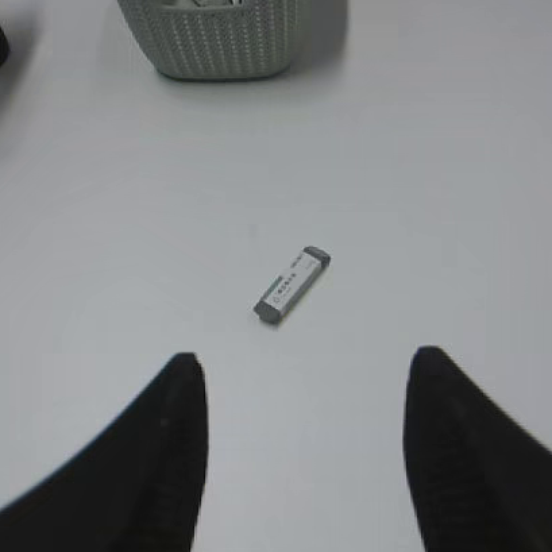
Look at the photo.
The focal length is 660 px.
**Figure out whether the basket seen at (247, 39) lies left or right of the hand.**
Left.

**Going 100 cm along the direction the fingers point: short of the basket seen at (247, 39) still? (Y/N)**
N.

